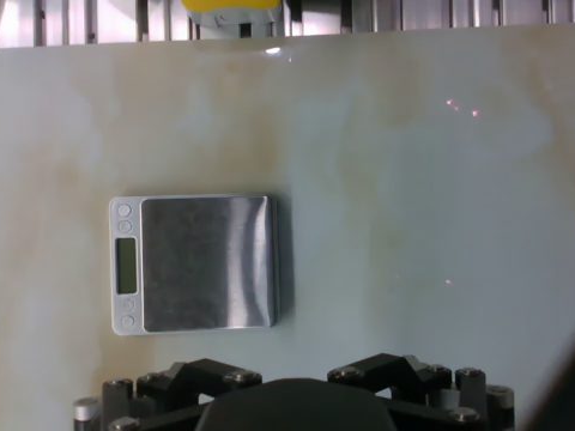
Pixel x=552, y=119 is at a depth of 42.3 centimetres.
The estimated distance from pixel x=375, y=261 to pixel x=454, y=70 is 16.4 centimetres.
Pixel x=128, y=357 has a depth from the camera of 42.9 centimetres.
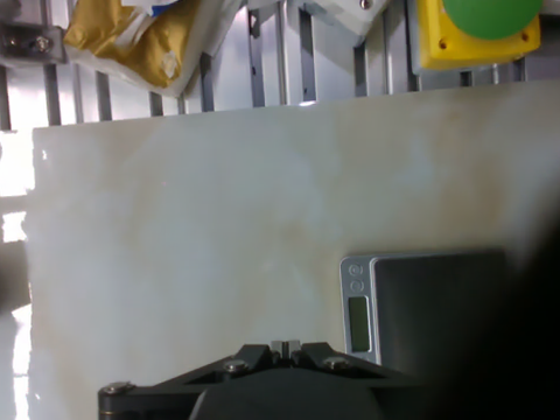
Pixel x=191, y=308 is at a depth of 42.2 centimetres.
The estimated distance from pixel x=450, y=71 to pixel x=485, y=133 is 5.5 centimetres.
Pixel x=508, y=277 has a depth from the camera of 40.7 centimetres.
